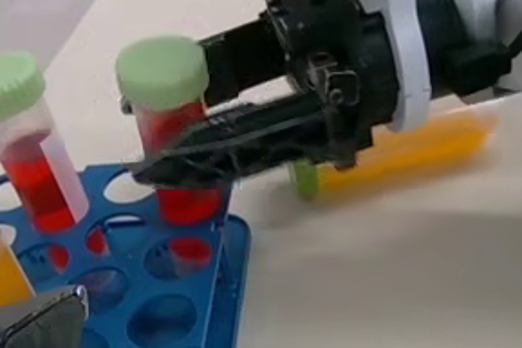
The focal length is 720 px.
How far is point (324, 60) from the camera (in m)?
0.266
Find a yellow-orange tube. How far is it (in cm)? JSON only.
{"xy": [403, 152], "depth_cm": 36.3}
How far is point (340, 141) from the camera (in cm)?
27.0
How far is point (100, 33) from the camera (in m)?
0.541
